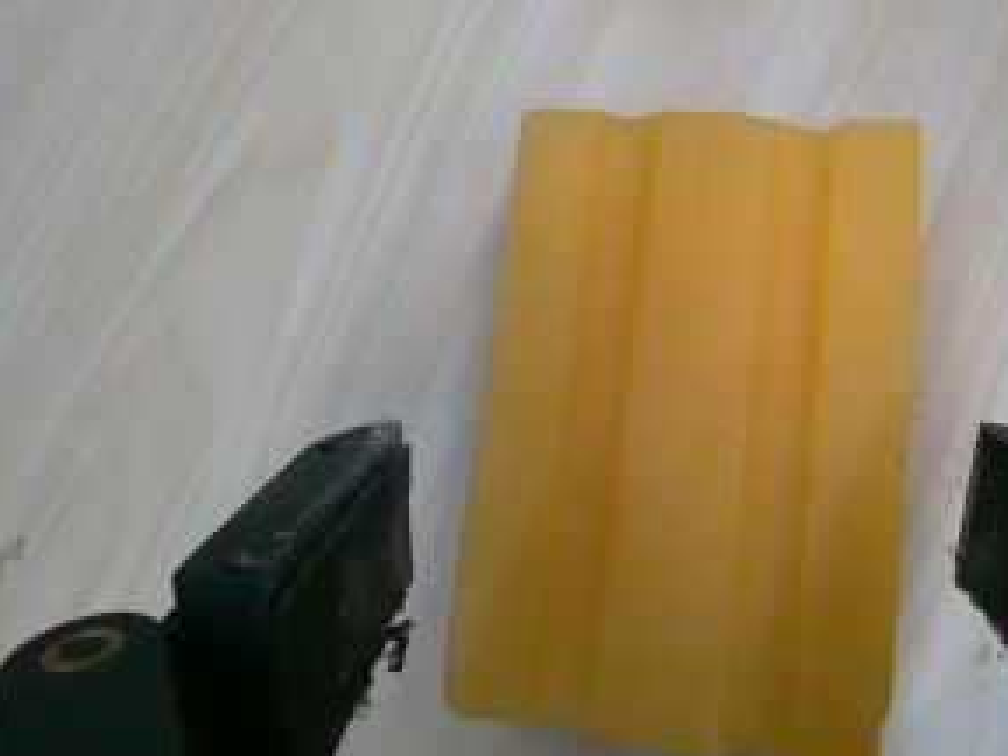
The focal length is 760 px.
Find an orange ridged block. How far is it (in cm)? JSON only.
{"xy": [691, 435], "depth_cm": 12.3}
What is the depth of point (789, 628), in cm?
11.8
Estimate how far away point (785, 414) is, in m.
0.123
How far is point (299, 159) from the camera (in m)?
0.178
